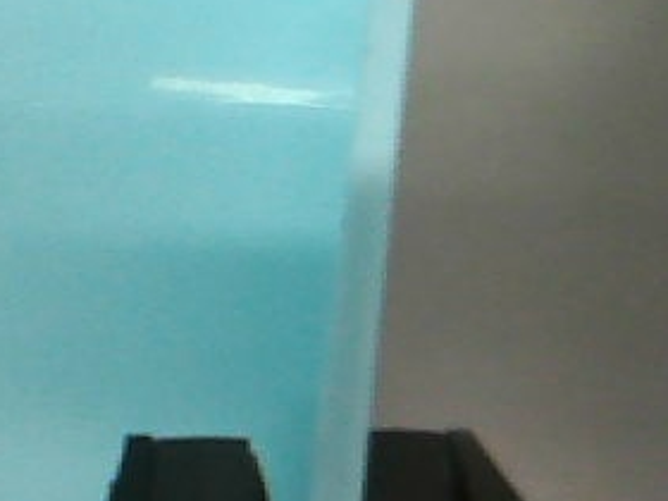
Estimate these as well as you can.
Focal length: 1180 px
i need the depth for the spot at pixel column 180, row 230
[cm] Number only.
26.0
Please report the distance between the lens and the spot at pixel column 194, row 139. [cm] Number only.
27.1
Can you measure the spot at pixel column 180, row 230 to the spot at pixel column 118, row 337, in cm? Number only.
3.3
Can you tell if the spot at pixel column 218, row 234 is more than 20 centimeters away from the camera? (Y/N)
Y
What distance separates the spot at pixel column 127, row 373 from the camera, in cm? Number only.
23.4
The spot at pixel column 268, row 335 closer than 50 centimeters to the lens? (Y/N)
Y
